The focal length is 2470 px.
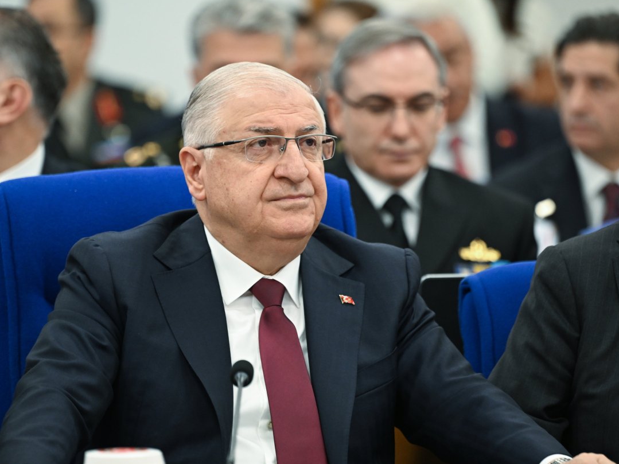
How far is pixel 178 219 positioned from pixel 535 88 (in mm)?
9340

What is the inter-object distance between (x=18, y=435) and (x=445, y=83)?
15.6ft

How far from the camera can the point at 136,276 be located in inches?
197

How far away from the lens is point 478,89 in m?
12.0

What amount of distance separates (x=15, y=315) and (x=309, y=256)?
2.12 ft

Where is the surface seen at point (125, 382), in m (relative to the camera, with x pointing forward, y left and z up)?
(4.88, 0.36, -0.30)

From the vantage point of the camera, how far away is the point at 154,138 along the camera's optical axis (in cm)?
1031

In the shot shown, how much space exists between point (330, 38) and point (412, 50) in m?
4.05

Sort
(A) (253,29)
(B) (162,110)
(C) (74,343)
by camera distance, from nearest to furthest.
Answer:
(C) (74,343) < (A) (253,29) < (B) (162,110)

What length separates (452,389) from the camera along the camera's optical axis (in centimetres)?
500

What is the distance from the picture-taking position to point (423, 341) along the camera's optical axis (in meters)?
5.23

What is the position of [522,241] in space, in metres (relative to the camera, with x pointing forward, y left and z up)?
(8.27, -0.71, -0.03)

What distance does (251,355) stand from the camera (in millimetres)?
4988

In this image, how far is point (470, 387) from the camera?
16.4 feet

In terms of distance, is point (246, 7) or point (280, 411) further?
point (246, 7)

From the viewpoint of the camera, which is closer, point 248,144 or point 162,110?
point 248,144

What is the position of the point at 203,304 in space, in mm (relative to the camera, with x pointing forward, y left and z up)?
(5005, 214, -147)

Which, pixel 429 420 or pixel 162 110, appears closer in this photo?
pixel 429 420

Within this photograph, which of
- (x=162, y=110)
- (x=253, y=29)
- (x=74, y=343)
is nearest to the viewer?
(x=74, y=343)

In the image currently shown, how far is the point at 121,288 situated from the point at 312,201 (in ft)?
1.50

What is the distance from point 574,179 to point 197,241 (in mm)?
4651

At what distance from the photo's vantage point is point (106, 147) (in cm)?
1238

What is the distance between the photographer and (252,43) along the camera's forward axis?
989cm
